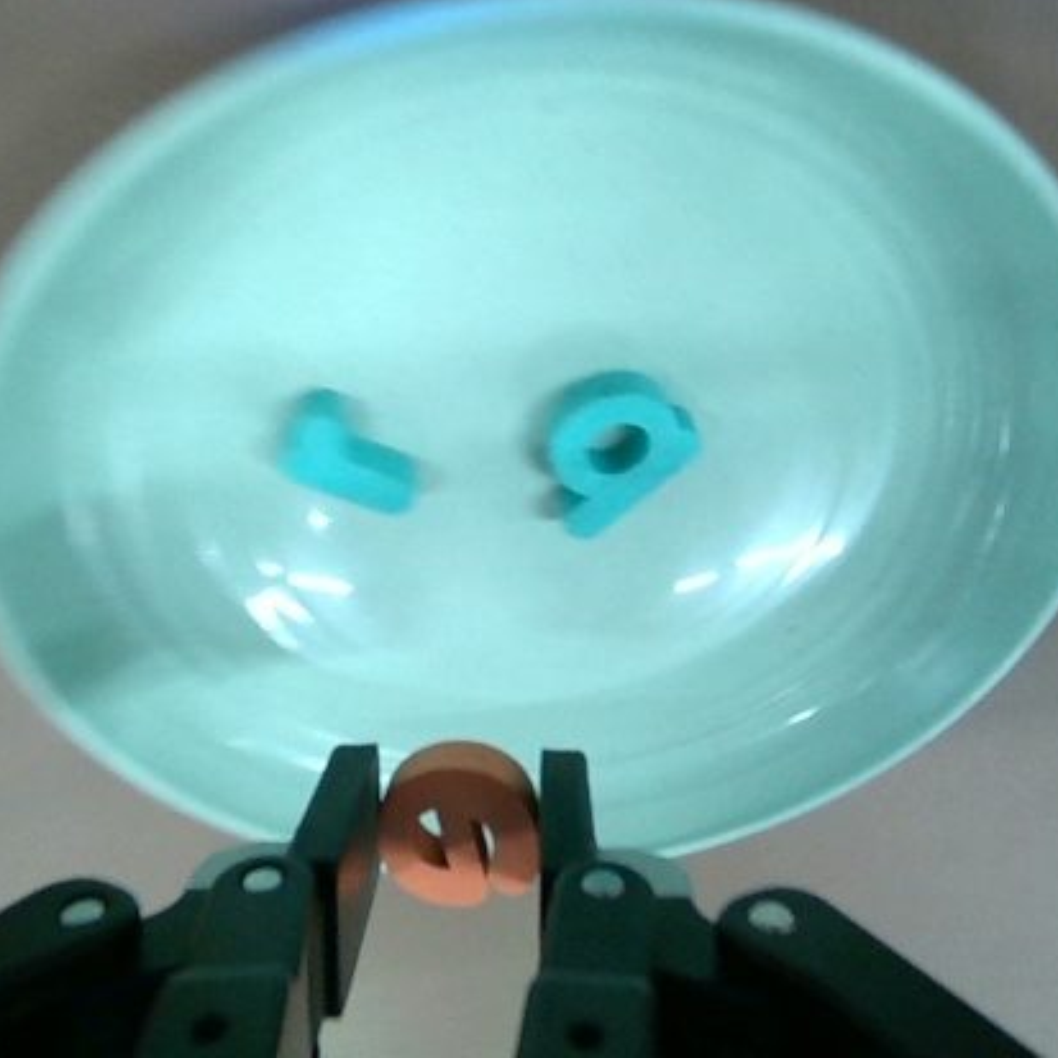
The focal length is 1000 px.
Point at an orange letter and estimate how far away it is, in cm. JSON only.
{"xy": [464, 828], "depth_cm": 14.7}
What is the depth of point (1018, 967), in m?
0.347
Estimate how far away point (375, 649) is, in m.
0.215
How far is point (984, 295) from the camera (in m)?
0.163
